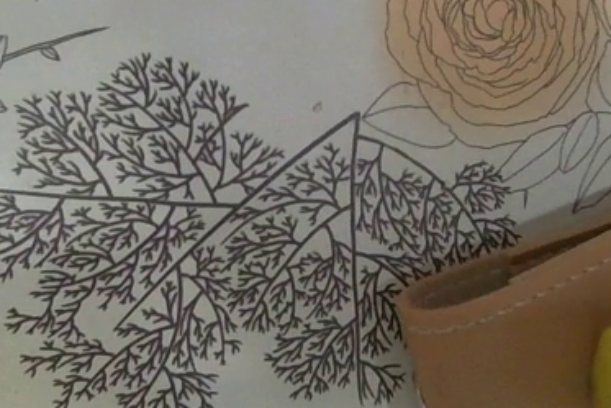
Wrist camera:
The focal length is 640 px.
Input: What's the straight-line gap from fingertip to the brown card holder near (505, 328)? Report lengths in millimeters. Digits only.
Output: 35
